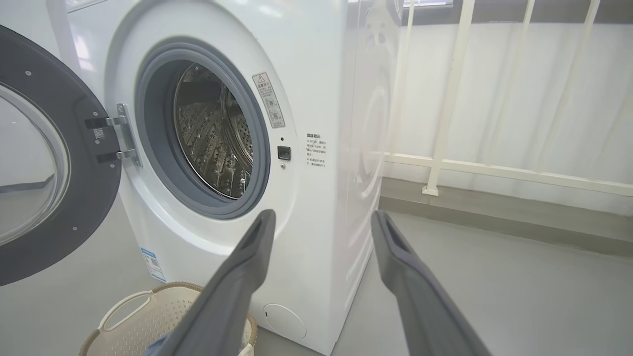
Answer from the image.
Let me know the depth of pixel (265, 172). In centimetres, please. Answer: 42.8
the camera and pixel (474, 167) more than 260 centimetres apart? Answer yes or no. Answer: No
Is pixel (112, 123) located more distant from the camera compared to pixel (457, 72)? Answer yes or no. Answer: No
How far from the camera would you say pixel (555, 241) is? In centimetres, please. Answer: 93.1
Tell me the distance between pixel (555, 241) and pixel (474, 167). In centimetres, please. Answer: 43.1
I wonder if pixel (519, 112) is further away from the camera than pixel (262, 258). Answer yes or no. Answer: Yes
